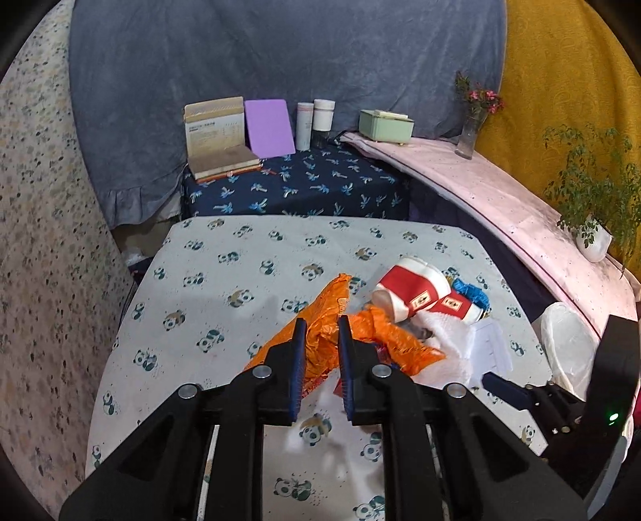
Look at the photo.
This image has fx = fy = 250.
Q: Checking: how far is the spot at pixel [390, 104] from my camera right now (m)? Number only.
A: 0.886
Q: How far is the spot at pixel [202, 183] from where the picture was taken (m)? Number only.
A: 0.615
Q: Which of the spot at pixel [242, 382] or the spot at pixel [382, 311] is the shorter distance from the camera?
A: spot at pixel [242, 382]
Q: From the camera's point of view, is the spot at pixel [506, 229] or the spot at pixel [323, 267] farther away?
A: spot at pixel [506, 229]
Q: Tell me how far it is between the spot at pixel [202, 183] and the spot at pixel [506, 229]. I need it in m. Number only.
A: 0.815
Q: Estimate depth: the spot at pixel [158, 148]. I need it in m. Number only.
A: 0.584
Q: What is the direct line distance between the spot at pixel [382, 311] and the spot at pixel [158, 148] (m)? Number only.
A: 0.767
